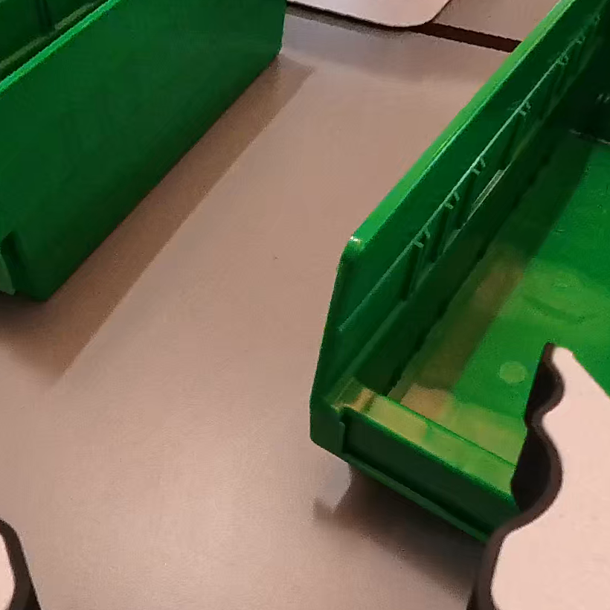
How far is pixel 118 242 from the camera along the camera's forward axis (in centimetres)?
30.6

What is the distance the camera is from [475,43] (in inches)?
18.38

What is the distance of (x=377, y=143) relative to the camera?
377 mm

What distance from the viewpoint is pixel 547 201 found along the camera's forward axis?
34.4 cm

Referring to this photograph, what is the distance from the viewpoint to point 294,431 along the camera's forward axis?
0.776 ft

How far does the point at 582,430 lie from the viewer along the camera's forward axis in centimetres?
9.9

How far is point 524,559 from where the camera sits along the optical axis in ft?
0.242

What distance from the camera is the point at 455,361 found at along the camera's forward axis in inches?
10.41

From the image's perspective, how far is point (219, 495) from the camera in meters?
0.215
